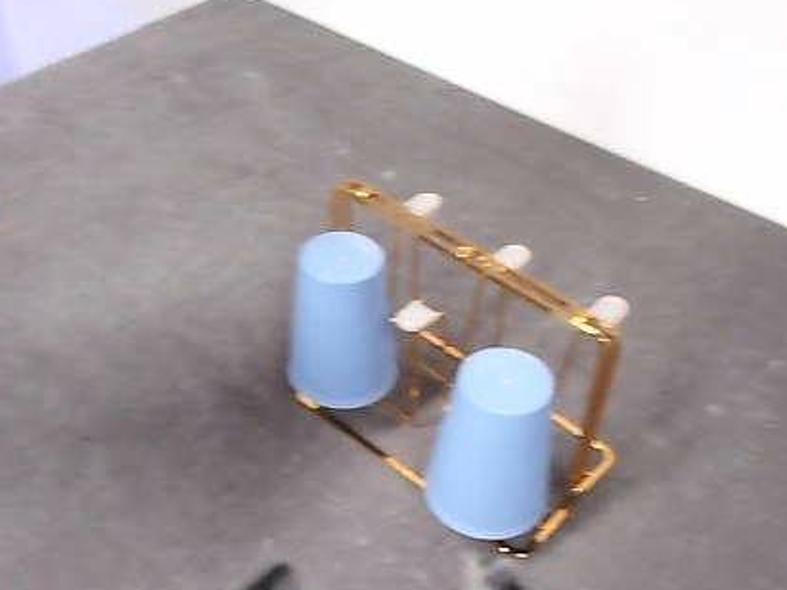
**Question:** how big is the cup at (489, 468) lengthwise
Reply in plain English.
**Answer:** My estimate is 123 millimeters.

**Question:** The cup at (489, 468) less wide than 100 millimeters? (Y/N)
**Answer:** Y

